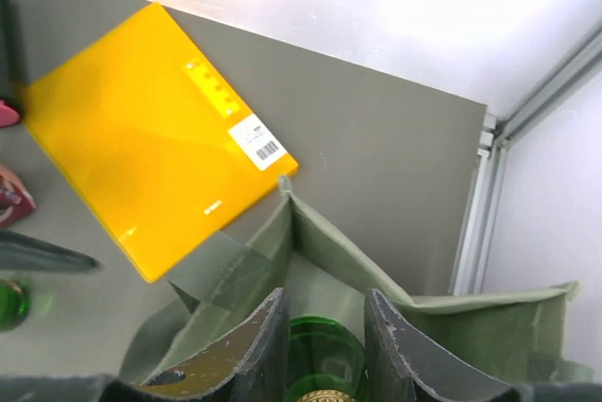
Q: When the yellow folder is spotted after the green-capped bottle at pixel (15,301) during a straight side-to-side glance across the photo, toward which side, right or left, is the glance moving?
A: right
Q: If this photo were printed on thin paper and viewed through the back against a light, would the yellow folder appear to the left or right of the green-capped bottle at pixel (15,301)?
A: left
